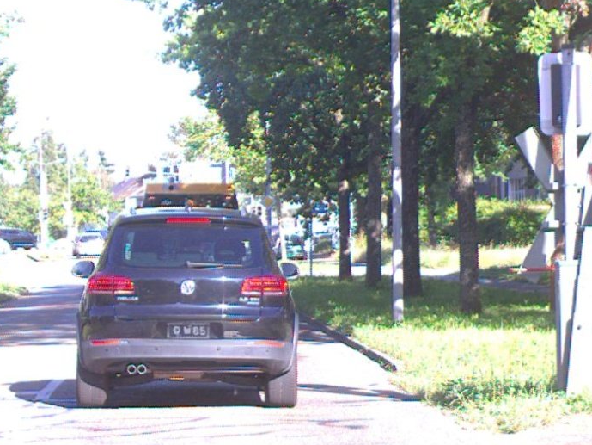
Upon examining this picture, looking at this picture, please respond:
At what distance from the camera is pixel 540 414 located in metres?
21.4

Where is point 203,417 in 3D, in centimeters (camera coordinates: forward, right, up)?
(2260, -72, -149)

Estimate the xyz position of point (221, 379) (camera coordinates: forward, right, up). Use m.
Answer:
(23.89, -0.61, -1.26)

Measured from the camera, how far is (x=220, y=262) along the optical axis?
2338 cm

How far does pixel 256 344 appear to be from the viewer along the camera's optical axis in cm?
2326

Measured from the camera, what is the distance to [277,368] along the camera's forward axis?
2348 centimetres

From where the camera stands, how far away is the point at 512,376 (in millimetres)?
26398

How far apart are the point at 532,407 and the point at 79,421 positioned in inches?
137

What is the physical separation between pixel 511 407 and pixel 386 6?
24.9 meters

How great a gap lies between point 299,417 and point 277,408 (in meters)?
1.17

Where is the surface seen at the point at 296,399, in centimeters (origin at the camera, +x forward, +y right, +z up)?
(2381, 1, -142)

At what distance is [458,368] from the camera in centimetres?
2911

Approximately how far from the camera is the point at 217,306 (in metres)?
23.4

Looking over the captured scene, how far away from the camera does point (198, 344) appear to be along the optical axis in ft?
76.2

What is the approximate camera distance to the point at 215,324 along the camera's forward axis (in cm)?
2349
